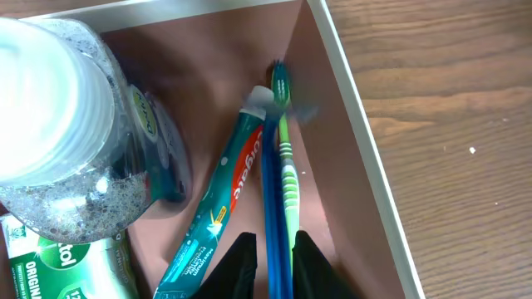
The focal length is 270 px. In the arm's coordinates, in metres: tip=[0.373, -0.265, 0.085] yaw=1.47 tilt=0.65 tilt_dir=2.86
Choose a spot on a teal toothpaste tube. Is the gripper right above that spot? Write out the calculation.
Teal toothpaste tube: pixel (226, 203)
Where the gripper would land: (248, 223)
Gap right in the image ≈ -0.015 m
Gap up in the image ≈ 0.014 m
Image right, in the arm's axes = (cos(yaw), sin(yaw)) = (cos(1.47), sin(1.47)) = (0.101, 0.995)
Image up, in the arm's axes = (-sin(yaw), cos(yaw)) = (-0.995, 0.101)
Move = gap right × image right + gap up × image up = -0.015 × (0.101, 0.995) + 0.014 × (-0.995, 0.101) = (-0.015, -0.014) m
New position = tip + move = (0.373, -0.265) + (-0.015, -0.014) = (0.358, -0.279) m
Length of the move = √((-0.015)² + (-0.014)²) = 0.021 m
Lined up (within 0.02 m)? 0.021 ≥ 0.02, so no
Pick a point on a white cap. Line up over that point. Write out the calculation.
White cap: pixel (50, 108)
Where the gripper would land: (248, 223)
Gap right in the image ≈ -0.054 m
Gap up in the image ≈ 0.037 m
Image right, in the arm's axes = (cos(yaw), sin(yaw)) = (cos(1.47), sin(1.47)) = (0.101, 0.995)
Image up, in the arm's axes = (-sin(yaw), cos(yaw)) = (-0.995, 0.101)
Move = gap right × image right + gap up × image up = -0.054 × (0.101, 0.995) + 0.037 × (-0.995, 0.101) = (-0.042, -0.050) m
New position = tip + move = (0.373, -0.265) + (-0.042, -0.050) = (0.331, -0.315) m
Length of the move = √((-0.042)² + (-0.050)²) = 0.065 m
Lined up before the move (within 0.02 m)? 0.065 ≥ 0.02, so no
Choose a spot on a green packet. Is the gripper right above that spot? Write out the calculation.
Green packet: pixel (57, 265)
Where the gripper would land: (248, 223)
Gap right in the image ≈ -0.103 m
Gap up in the image ≈ -0.018 m
Image right, in the arm's axes = (cos(yaw), sin(yaw)) = (cos(1.47), sin(1.47)) = (0.101, 0.995)
Image up, in the arm's axes = (-sin(yaw), cos(yaw)) = (-0.995, 0.101)
Move = gap right × image right + gap up × image up = -0.103 × (0.101, 0.995) + (-0.018) × (-0.995, 0.101) = (0.008, -0.104) m
New position = tip + move = (0.373, -0.265) + (0.008, -0.104) = (0.381, -0.369) m
Length of the move = √(0.008² + (-0.104)²) = 0.104 m
Lined up (within 0.02 m)? 0.104 ≥ 0.02, so no
